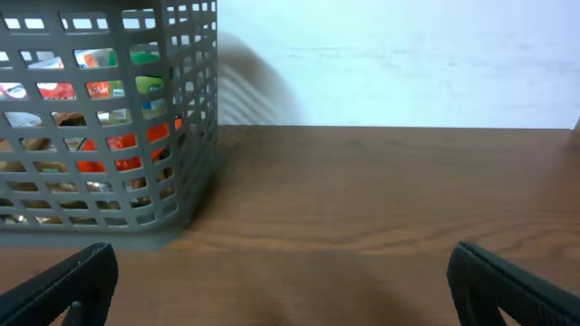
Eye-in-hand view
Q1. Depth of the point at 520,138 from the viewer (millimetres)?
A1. 574

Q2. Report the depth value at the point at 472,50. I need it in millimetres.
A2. 543

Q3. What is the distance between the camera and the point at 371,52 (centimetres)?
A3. 55.6

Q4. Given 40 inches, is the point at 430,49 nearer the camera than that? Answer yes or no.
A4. yes

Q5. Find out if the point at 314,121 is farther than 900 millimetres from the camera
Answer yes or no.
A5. no

